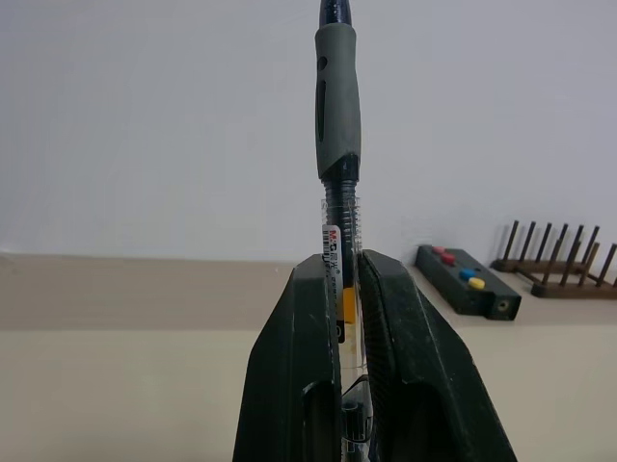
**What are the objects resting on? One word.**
Table

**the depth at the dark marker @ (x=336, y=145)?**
0.096 meters

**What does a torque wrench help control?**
It helps control how tightly a bolt or nut is fastened.

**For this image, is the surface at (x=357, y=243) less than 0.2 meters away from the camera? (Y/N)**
Y

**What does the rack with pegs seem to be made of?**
It seems to be made of brown wood.

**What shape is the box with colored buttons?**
It is a long rectangular block.

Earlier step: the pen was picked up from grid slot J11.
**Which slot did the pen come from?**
Grid slot J11.

